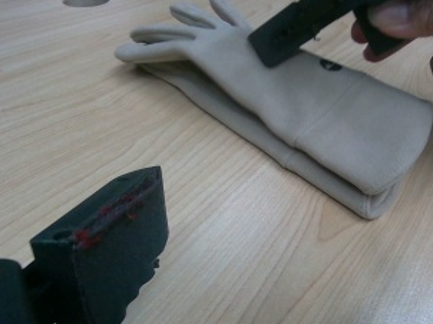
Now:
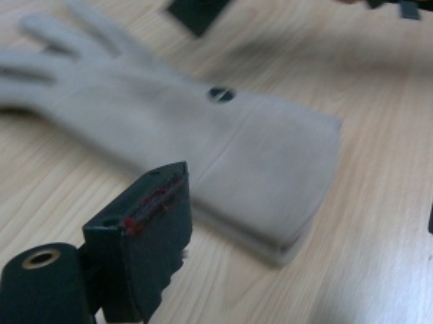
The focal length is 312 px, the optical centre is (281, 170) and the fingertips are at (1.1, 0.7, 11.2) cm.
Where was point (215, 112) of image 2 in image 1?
[324, 78]
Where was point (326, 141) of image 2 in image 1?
[419, 116]
